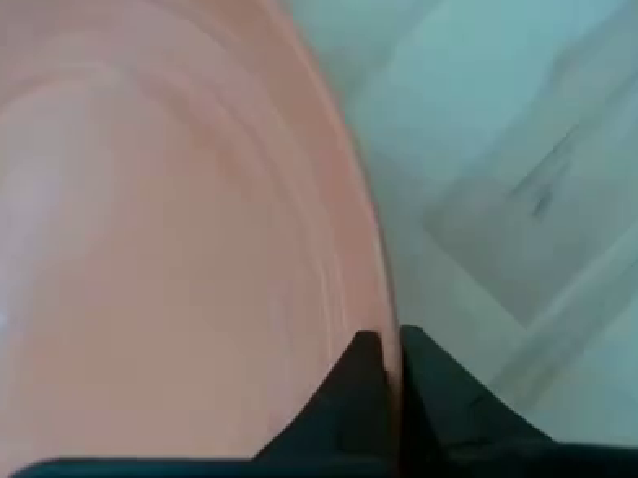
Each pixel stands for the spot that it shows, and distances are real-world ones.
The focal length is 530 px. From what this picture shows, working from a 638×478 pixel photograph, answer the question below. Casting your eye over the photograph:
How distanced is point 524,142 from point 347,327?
99 millimetres

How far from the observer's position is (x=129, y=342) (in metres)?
0.15

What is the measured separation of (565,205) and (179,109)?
0.396 ft

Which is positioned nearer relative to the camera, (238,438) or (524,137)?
(238,438)

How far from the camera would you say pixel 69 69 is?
0.15 metres

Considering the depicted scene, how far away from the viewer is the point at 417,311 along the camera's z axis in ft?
0.58

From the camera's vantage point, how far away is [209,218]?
13.8cm

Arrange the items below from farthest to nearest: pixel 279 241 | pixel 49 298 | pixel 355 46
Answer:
pixel 355 46 → pixel 49 298 → pixel 279 241

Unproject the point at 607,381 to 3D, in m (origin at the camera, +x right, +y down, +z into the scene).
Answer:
(0.087, 0.043, 0.154)

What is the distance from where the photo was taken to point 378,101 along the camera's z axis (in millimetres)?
198

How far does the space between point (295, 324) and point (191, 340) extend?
0.103 feet

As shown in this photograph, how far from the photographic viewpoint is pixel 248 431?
0.435 feet

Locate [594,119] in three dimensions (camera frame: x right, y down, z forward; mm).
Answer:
(88, -38, 168)

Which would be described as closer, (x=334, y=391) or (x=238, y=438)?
(x=334, y=391)

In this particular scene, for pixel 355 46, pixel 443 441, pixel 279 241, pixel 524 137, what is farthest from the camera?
pixel 355 46

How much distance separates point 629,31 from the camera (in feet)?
0.55

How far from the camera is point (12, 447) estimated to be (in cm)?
15.5

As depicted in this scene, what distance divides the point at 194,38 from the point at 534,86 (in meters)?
0.11

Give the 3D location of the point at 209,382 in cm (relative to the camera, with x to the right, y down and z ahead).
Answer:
(-2.9, 3.8, 13.7)

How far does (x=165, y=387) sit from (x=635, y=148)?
6.19 inches

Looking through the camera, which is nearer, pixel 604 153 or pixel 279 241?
pixel 279 241

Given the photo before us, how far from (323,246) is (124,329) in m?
0.07

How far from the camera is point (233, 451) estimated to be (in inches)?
5.25
